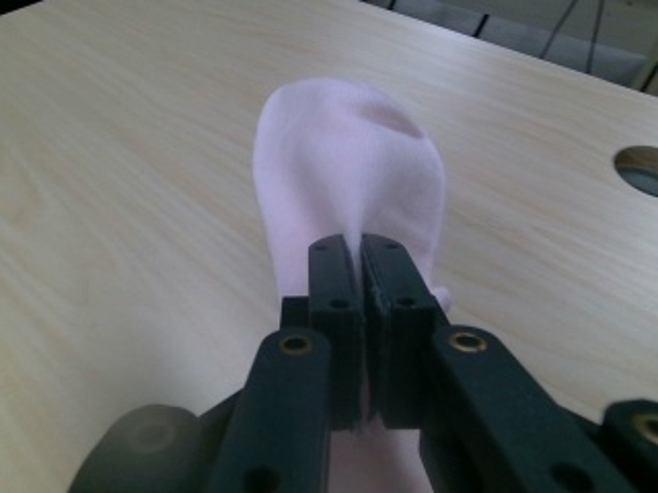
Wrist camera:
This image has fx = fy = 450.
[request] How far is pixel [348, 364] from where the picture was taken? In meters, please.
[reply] 0.08 meters.
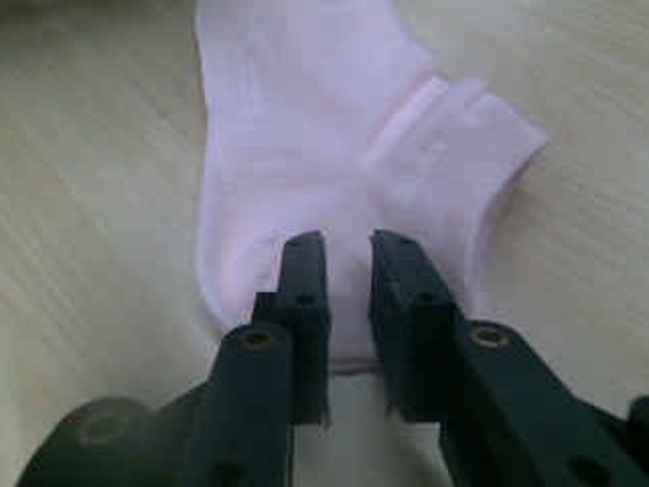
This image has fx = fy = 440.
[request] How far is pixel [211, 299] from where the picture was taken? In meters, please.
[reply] 0.11 meters.
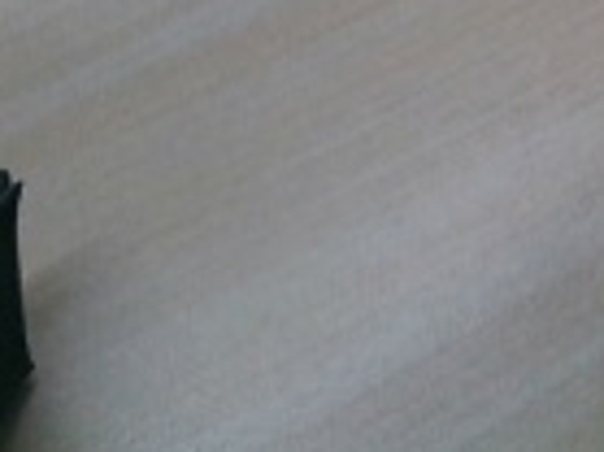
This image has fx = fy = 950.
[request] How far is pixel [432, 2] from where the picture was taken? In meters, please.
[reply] 0.13 meters.
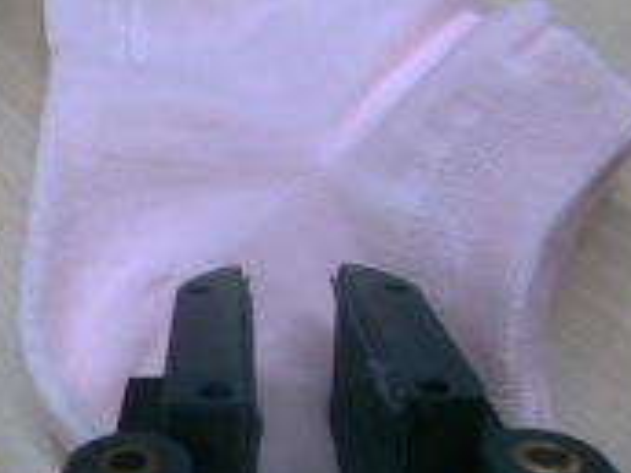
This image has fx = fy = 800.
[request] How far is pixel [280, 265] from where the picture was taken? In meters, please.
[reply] 0.11 meters.
